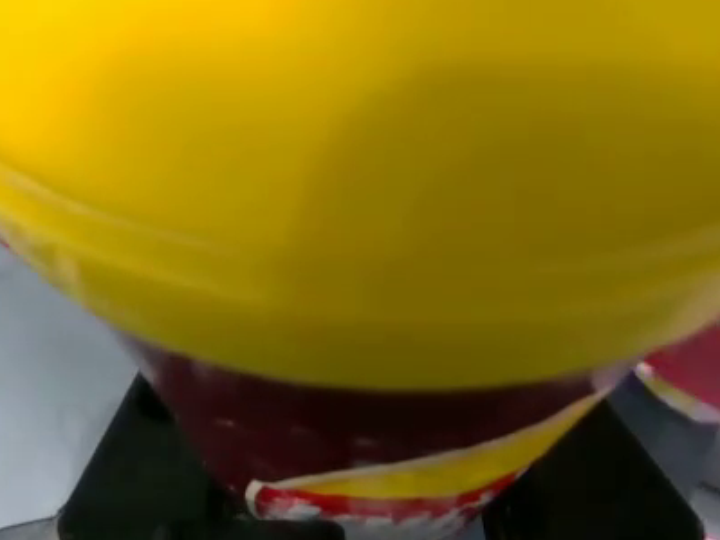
| range offset the point at [76, 367] behind the point at [666, 369] | 93.1 cm. |
| depth to the point at [664, 432] | 65.7 cm. |
| the point at [22, 338] distance from viewpoint | 126.3 cm. |
| range to the point at [56, 329] | 126.7 cm. |
